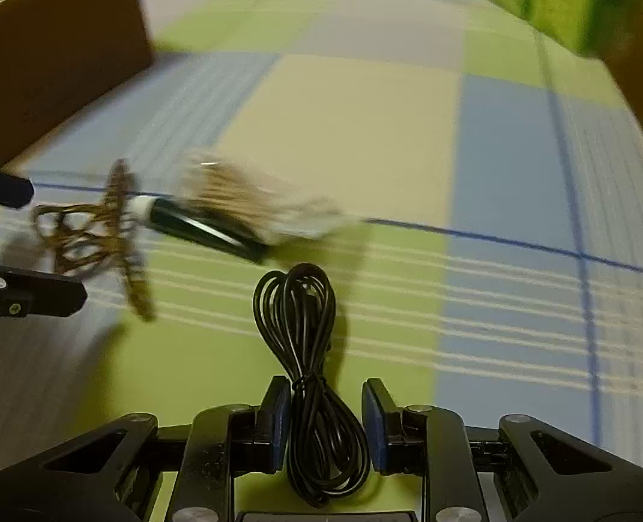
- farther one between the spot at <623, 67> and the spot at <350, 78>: the spot at <623, 67>
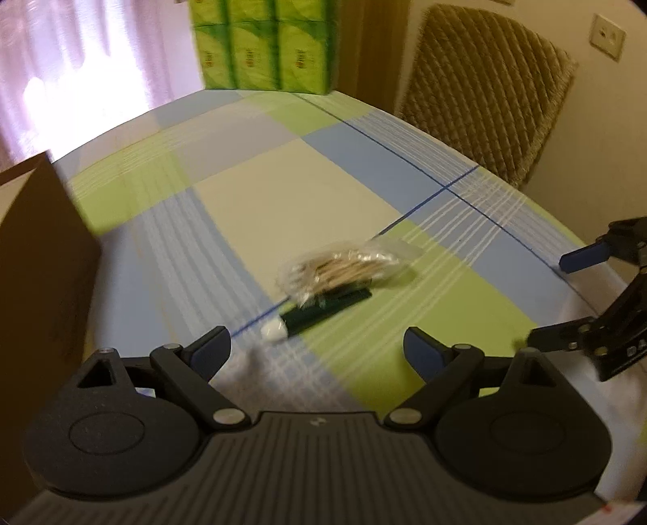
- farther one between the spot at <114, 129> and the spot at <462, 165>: the spot at <114, 129>
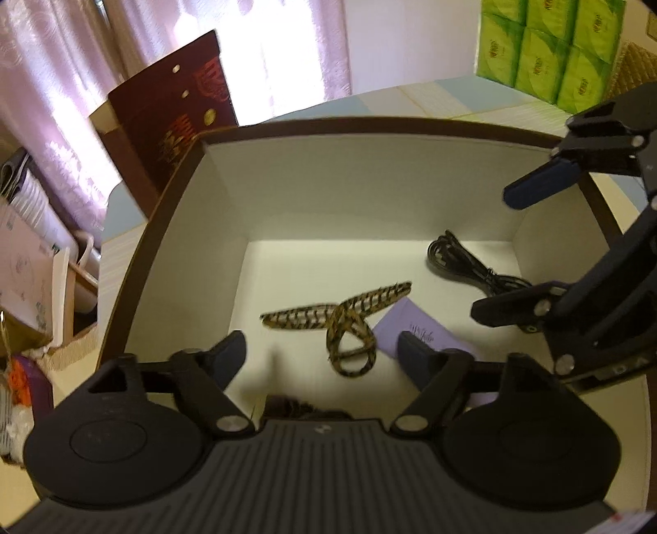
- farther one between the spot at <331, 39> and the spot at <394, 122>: the spot at <331, 39>
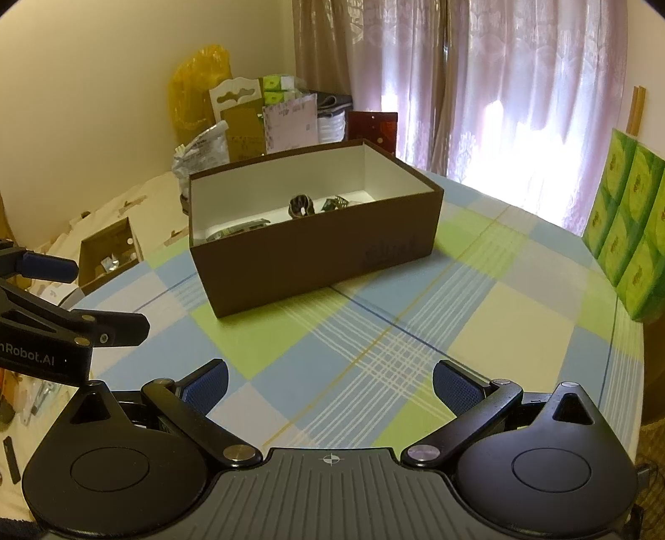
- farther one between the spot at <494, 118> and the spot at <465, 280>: the spot at <494, 118>
